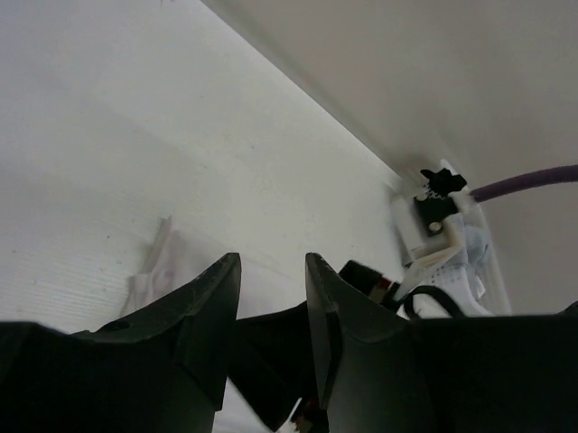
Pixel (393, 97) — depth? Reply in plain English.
The depth of pixel (393, 97) is 0.691 meters.
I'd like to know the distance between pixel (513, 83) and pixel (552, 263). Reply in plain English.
In the real scene, pixel (513, 83) and pixel (552, 263) are separated by 0.406 meters, point to point.
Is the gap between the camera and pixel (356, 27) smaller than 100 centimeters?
Yep.
